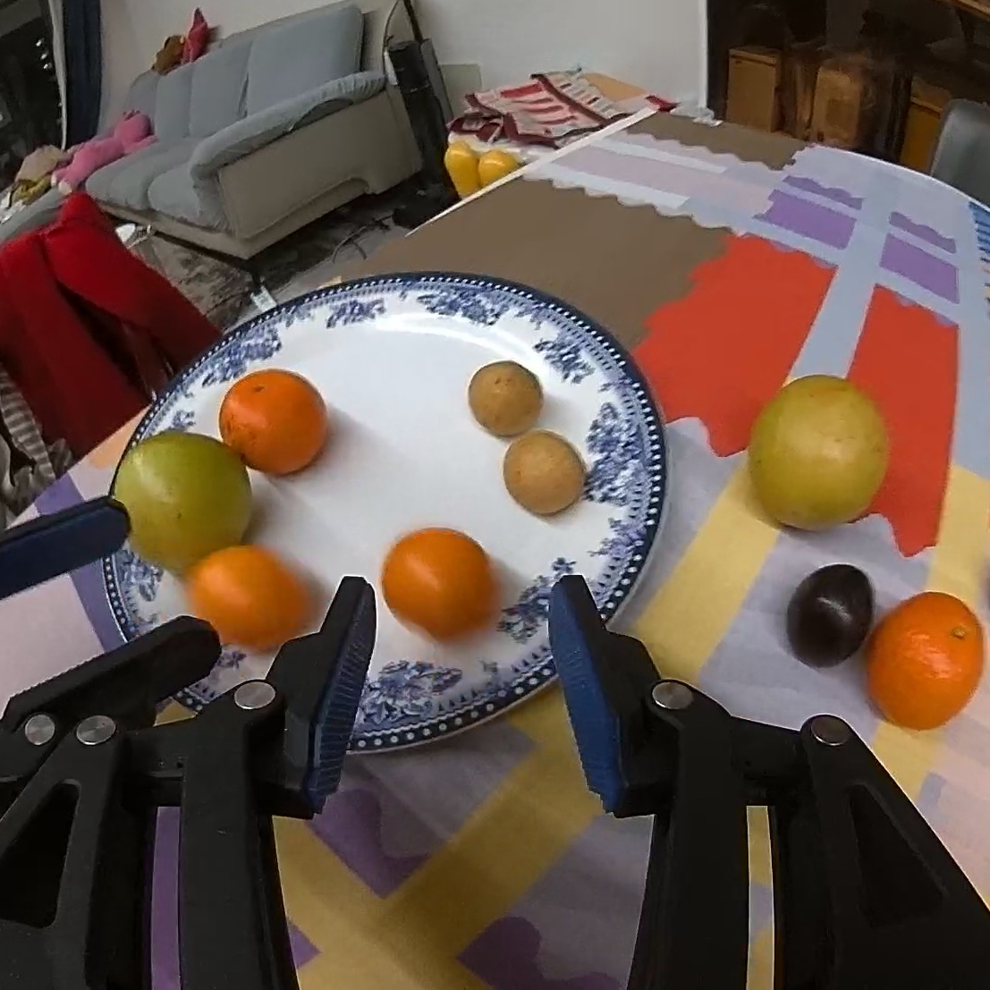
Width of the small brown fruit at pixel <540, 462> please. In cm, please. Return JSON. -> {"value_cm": 2.4}
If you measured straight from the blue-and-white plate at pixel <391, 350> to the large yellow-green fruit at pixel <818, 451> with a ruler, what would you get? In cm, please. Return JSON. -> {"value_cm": 17.7}
